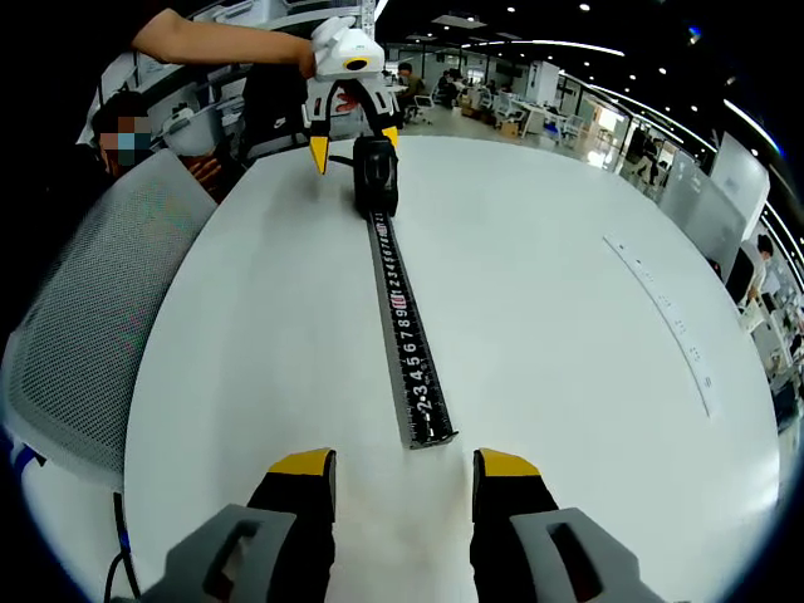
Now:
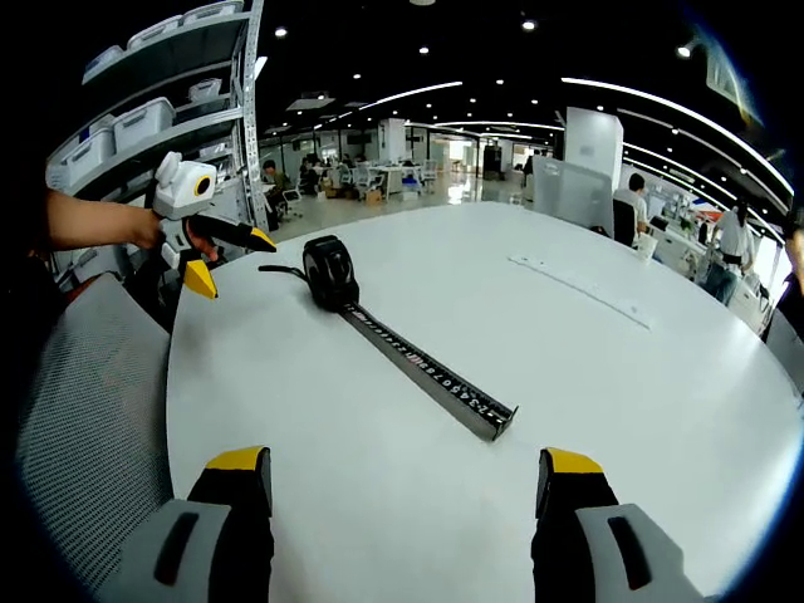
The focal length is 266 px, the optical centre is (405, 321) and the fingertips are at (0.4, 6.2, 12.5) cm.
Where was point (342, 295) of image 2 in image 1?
[376, 203]
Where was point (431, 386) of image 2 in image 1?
[391, 343]
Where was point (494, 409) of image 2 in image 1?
[435, 414]
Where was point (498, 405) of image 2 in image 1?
[443, 411]
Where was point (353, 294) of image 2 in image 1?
[390, 205]
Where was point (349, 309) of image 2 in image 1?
[377, 219]
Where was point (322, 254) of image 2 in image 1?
[363, 153]
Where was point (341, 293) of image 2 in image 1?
[376, 200]
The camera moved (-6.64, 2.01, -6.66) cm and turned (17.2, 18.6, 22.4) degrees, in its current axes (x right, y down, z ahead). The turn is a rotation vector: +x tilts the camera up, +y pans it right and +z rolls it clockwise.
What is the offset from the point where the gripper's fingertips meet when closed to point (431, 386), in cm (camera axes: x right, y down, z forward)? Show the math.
Same point in image 1: (391, 343)
Lens distortion: small
Corrected for the turn = (391, 343) rotated by (-17.2, -18.6, -22.4) degrees = (325, 454)
Parallax in x = 325 − 431 = -106 px
Pixels from centre = 325 − 405 = -80 px
Depth = (focal length × move right − pixels from centre × move ahead) ÷ parallax = (266 × (-6.64) − (-80) × (-6.66)) ÷ (-106) = (-1766.24 − 532.8) ÷ (-106) = -2299.04 ÷ (-106) = 21.7 cm
Right of the camera = (x − centre x) × depth ÷ focal length = (431 − 405) × 21.7 ÷ 266 = 2.1 cm
Down from the camera = (y − centre y) × depth ÷ focal length = (386 − 321) × 21.7 ÷ 266 = 5.3 cm
From the fingertips = (right, down, depth) − fingertips = (2.1, 5.3, 21.7) − (0.4, 6.2, 12.5) = (1.7, -0.9, 9.2) cm
Is that point where the fingertips would close? no
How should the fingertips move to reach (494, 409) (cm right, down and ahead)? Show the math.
Same point in image 1: (435, 414)
Lens distortion: small
Corrected for the turn = (435, 414) rotated by (-17.2, -18.6, -22.4) degrees = (403, 510)
Parallax in y = 510 − 409 = 101 px
Pixels from centre = 510 − 321 = 189 px
Depth = (focal length × move down − pixels from centre × move ahead) ÷ parallax = (266 × 2.01 − 189 × (-6.66)) ÷ 101 = (534.66 − (-1258.74)) ÷ 101 = 1793.4 ÷ 101 = 17.8 cm
Right of the camera ≈ 6.4 cm
Down from the camera ≈ 6.3 cm
From the fingertips = (right, down, depth) − fingertips = (6.4, 6.3, 17.8) − (0.4, 6.2, 12.5) = (6.0, 0.1, 5.3) cm
Is that point where the fingertips would close? no
